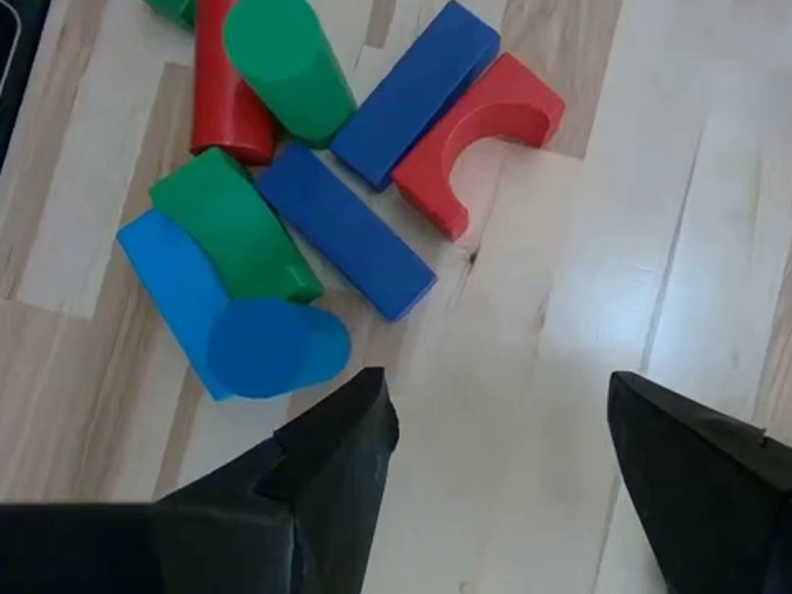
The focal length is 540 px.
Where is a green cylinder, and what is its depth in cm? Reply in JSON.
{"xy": [278, 48], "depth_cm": 15.8}
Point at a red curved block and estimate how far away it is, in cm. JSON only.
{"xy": [509, 106], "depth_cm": 18.9}
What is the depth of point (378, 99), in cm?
20.2
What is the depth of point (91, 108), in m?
0.220
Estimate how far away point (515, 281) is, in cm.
21.3
